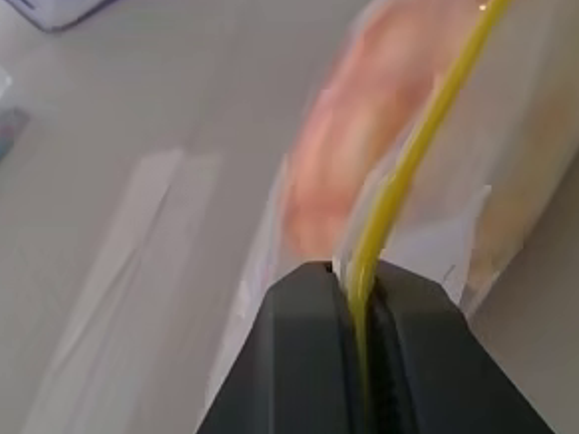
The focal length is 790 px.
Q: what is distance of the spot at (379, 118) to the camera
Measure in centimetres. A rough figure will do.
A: 18 centimetres
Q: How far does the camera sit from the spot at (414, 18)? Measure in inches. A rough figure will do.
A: 8 inches
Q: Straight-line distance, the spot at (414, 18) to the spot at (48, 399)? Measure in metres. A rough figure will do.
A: 0.18 metres
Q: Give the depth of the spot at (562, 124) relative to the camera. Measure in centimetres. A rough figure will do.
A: 17 centimetres
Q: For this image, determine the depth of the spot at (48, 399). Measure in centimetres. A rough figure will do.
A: 28 centimetres
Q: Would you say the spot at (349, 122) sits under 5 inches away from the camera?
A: No
